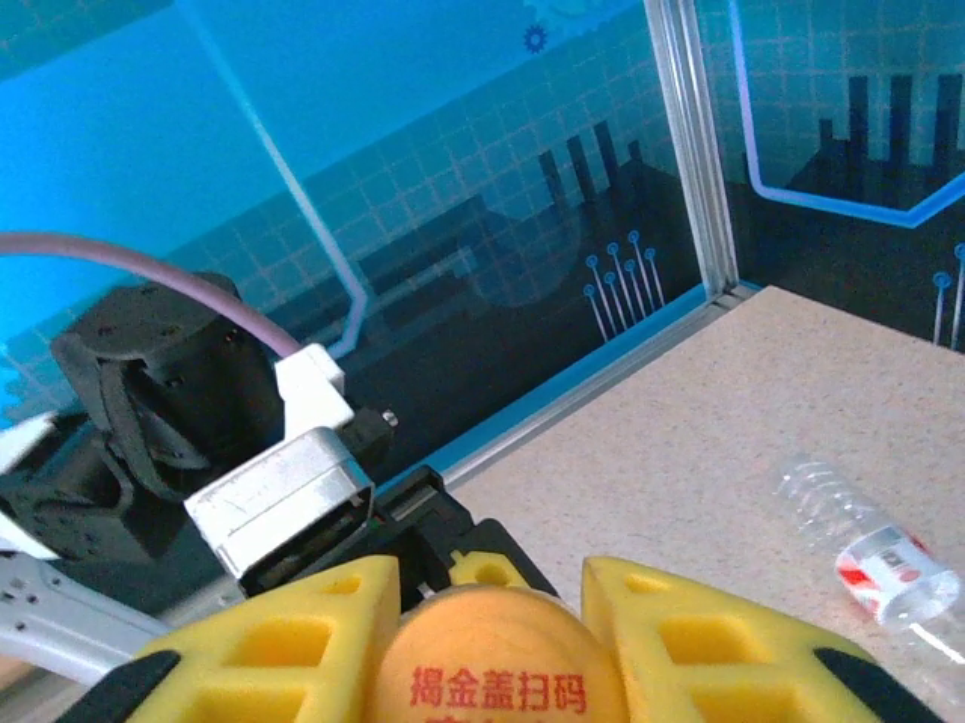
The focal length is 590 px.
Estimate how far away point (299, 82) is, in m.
0.607
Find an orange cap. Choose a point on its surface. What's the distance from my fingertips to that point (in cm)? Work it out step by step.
Where the fingertips would meet: pixel (493, 586), depth ≈ 9.3 cm
Orange cap: pixel (505, 671), depth ≈ 6.1 cm
Ahead = object depth - fingertip depth = 6.1 - 9.3 = -3.2 cm
Right of the fingertips ≈ 0.1 cm
Down from the fingertips ≈ -0.3 cm
Distance = √(ahead² + right² + down²) = √((-3.2)² + 0.1² + (-0.3)²) = 3.2 cm
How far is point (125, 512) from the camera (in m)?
0.251
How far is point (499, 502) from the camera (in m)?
0.724
